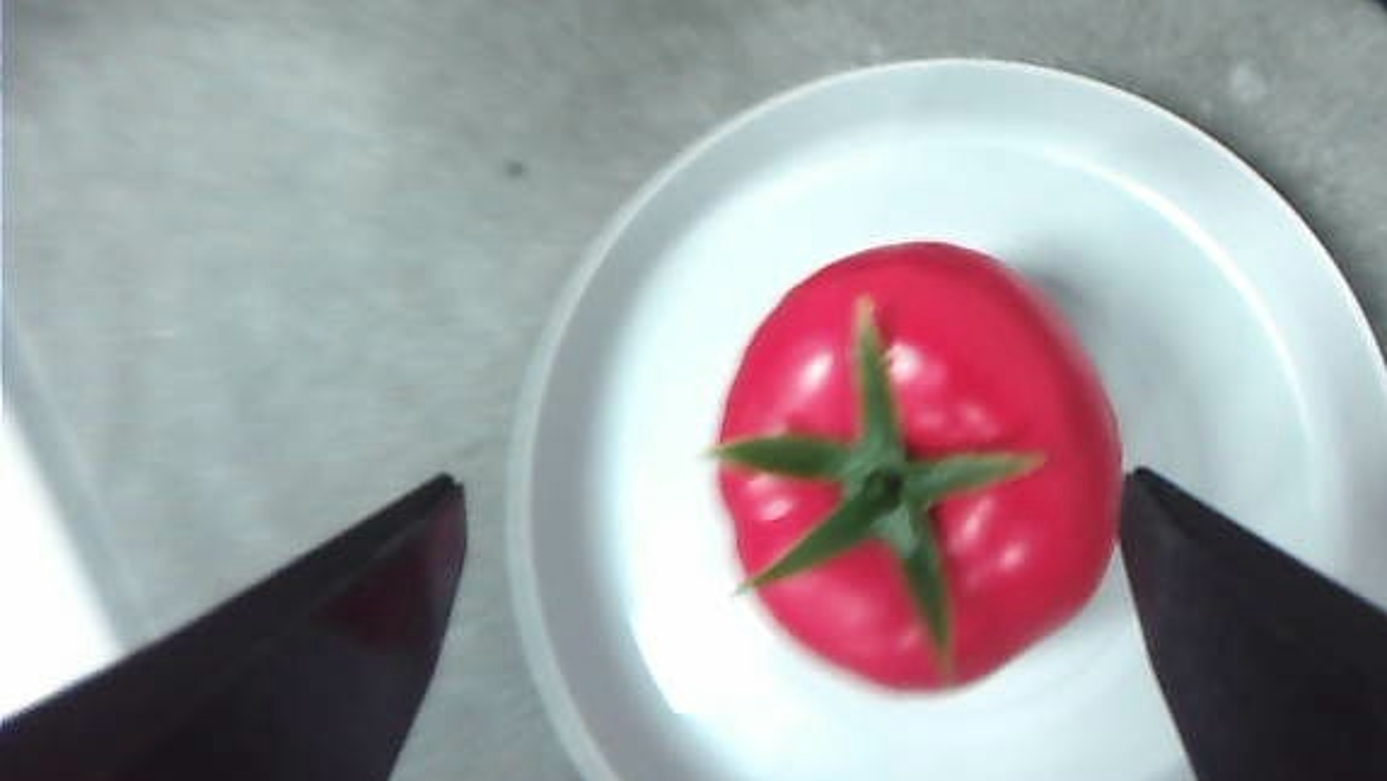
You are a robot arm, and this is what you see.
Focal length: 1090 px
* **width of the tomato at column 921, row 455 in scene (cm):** 7.0
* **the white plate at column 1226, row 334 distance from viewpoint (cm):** 23.3
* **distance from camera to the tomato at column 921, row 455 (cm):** 18.5
